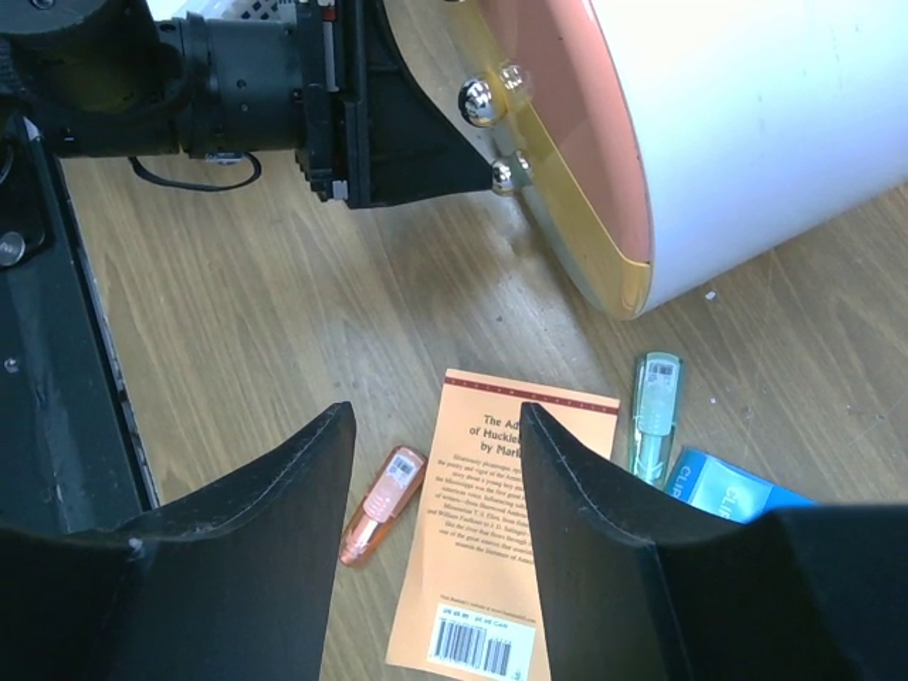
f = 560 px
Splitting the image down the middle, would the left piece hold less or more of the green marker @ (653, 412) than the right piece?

less

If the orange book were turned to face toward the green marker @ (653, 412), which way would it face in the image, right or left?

right

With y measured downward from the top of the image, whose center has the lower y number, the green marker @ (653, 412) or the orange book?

the green marker

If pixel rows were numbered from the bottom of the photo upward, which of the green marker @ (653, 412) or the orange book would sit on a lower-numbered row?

the orange book

